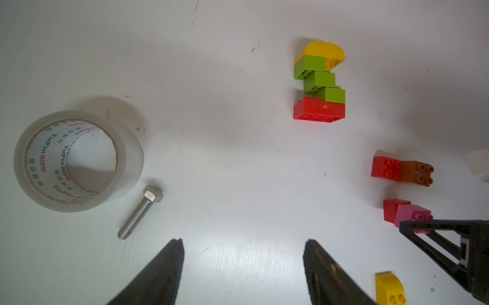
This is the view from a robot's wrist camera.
Q: Along the approach axis only, how far from the fingertips to the pink brick at (410,212) in millimeters?
A: 117 millimetres
Q: Along the approach axis only, how far from the fingertips to the tape roll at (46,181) in millimeters?
A: 81 millimetres
Q: Along the approach axis only, how far from the fingertips to the bolt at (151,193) in millimeters?
A: 97 millimetres
Q: Tell me which way, left or right, the TCP should go for the bolt.
A: left
Q: Relative to my fingertips, how far to the side is the pink brick at (410,212) in millimeters?
A: right by 237 millimetres
